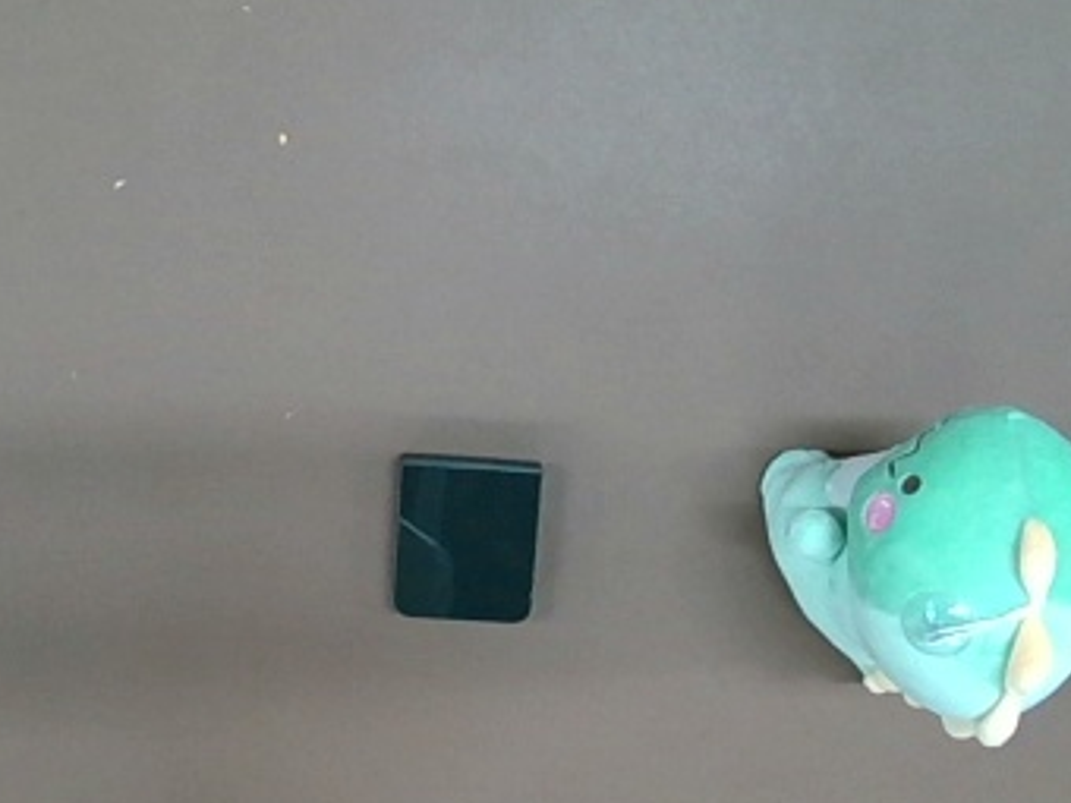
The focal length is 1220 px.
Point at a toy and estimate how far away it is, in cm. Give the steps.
Location: (952, 558)
Edges: (921, 434), (992, 744)
Size in the image = √((992 − 921)² + (744 − 434)²) = 318 px
True size ≈ 12.6 cm
Depth = focal length × true size ÷ size in the image = 1220 × 12.6 ÷ 318 = 48.3 cm
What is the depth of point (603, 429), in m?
0.620
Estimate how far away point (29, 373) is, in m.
0.615
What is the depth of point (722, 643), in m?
0.646
